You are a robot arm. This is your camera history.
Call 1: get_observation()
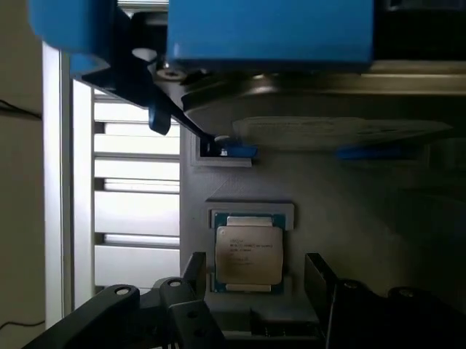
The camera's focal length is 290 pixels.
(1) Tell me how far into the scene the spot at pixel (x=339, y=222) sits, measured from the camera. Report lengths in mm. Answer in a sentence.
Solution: From the look of it, the spot at pixel (x=339, y=222) is 187 millimetres from the camera.
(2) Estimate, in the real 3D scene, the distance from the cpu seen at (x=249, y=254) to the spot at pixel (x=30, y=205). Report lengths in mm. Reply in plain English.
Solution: Straight-line distance, the cpu seen at (x=249, y=254) to the spot at pixel (x=30, y=205): 1161 millimetres.
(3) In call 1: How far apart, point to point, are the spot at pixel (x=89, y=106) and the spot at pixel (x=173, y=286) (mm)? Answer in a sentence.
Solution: The actual distance between the spot at pixel (x=89, y=106) and the spot at pixel (x=173, y=286) is close to 148 millimetres.
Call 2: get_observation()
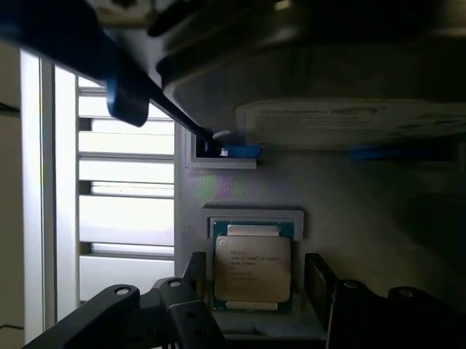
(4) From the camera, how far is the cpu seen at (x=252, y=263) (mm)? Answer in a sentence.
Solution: The cpu seen at (x=252, y=263) sits 154 millimetres from the camera.
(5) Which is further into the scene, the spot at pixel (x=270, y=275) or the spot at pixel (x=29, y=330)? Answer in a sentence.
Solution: Of the pair the spot at pixel (x=270, y=275) and the spot at pixel (x=29, y=330), the one farther out is the spot at pixel (x=29, y=330).
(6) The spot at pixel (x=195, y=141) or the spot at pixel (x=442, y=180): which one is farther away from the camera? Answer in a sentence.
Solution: Between the spot at pixel (x=195, y=141) and the spot at pixel (x=442, y=180), the greater distance from the camera belongs to the spot at pixel (x=442, y=180).
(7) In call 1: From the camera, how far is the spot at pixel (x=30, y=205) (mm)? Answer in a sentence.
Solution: The depth of the spot at pixel (x=30, y=205) is 1051 millimetres.
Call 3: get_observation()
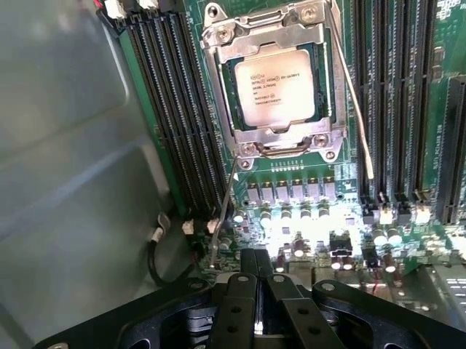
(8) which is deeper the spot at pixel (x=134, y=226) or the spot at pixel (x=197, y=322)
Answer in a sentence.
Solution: Checking the spot at pixel (x=134, y=226) against the spot at pixel (x=197, y=322), the farther from the camera turns out to be the spot at pixel (x=134, y=226).
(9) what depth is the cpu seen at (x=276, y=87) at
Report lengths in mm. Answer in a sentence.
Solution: The cpu seen at (x=276, y=87) lies at roughly 166 millimetres from the camera.
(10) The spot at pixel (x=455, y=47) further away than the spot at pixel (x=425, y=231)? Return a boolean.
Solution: false
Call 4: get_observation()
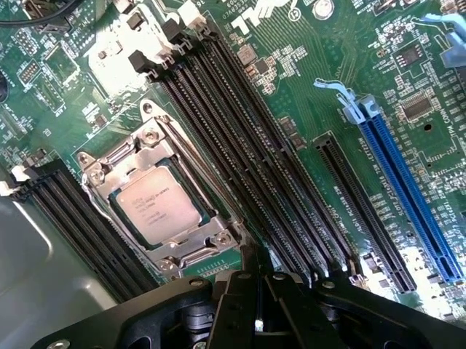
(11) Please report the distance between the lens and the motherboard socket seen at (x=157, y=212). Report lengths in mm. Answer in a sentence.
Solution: The distance between the lens and the motherboard socket seen at (x=157, y=212) is 165 millimetres.
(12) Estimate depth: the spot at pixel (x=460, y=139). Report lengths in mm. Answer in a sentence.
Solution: The distance between the lens and the spot at pixel (x=460, y=139) is 122 millimetres.
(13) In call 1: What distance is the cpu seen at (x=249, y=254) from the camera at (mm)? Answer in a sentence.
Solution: The cpu seen at (x=249, y=254) lies at roughly 176 millimetres from the camera.
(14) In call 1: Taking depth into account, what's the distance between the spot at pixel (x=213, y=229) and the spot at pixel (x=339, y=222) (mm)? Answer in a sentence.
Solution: distance from the spot at pixel (x=213, y=229) to the spot at pixel (x=339, y=222) is roughly 82 millimetres
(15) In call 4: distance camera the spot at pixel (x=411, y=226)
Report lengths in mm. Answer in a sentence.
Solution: The distance from the camera to the spot at pixel (x=411, y=226) is 141 millimetres.
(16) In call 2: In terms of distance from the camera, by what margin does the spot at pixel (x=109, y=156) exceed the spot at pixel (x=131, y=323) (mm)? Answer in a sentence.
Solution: The depth gap between the spot at pixel (x=131, y=323) and the farther spot at pixel (x=109, y=156) is 82 millimetres.
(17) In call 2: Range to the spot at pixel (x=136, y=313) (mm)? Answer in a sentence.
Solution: The spot at pixel (x=136, y=313) has a depth from the camera of 95 millimetres.
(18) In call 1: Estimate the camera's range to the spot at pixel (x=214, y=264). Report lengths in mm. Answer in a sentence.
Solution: The spot at pixel (x=214, y=264) lies at roughly 182 millimetres from the camera.
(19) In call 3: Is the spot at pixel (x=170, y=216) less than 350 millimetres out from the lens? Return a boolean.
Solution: true
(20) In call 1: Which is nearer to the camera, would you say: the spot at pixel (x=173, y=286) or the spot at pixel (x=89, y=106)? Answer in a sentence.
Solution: Between the spot at pixel (x=173, y=286) and the spot at pixel (x=89, y=106), the one more in the foreground is the spot at pixel (x=173, y=286).
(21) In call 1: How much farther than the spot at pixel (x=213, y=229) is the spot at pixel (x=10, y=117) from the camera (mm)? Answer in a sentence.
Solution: The range offset of the spot at pixel (x=10, y=117) beyond the spot at pixel (x=213, y=229) is 853 millimetres.
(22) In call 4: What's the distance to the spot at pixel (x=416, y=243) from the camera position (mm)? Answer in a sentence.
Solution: The depth of the spot at pixel (x=416, y=243) is 143 millimetres.
